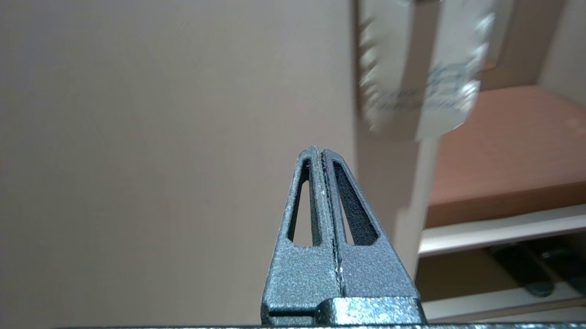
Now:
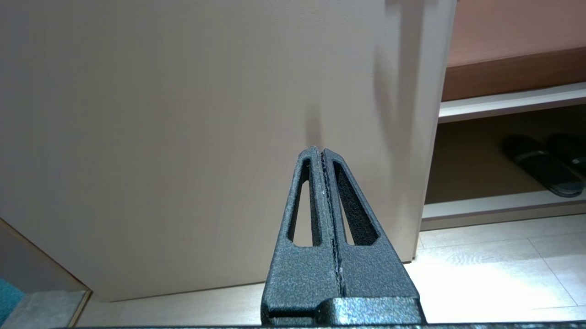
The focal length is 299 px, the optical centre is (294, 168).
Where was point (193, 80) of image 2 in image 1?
[163, 288]
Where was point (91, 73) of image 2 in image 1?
[52, 295]
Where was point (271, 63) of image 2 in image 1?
[244, 269]
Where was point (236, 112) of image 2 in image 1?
[210, 304]
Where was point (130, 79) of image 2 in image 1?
[95, 295]
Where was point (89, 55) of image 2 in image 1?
[48, 284]
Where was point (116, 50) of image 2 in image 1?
[79, 277]
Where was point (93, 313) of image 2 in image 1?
out of view
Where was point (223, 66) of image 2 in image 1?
[194, 276]
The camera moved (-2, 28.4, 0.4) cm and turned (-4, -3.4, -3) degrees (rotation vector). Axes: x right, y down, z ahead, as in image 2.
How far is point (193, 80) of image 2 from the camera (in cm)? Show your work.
In image 1: (163, 288)
Lens distortion: small
Corrected for the turn = (163, 288) rotated by (4, 3.4, 3) degrees = (181, 256)
Disparity in y = 256 - 80 = 176 px
Pixels from centre = 256 - 168 = 88 px
Depth = (focal length · move down - pixels from centre · move ahead) / disparity = (299 · 28.4 - 88 · 0.4) / 176 = (8491.6 - 35.2) / 176 = 8456.4 / 176 = 48.0 cm
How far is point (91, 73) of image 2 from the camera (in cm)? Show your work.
In image 1: (52, 295)
Lens distortion: small
Corrected for the turn = (52, 295) rotated by (4, 3.4, 3) degrees = (80, 255)
Disparity in y = 255 - 73 = 182 px
Pixels from centre = 255 - 168 = 87 px
Depth = (focal length · move down - pixels from centre · move ahead) / disparity = (299 · 28.4 - 87 · 0.4) / 182 = (8491.6 - 34.8) / 182 = 8456.8 / 182 = 46.5 cm
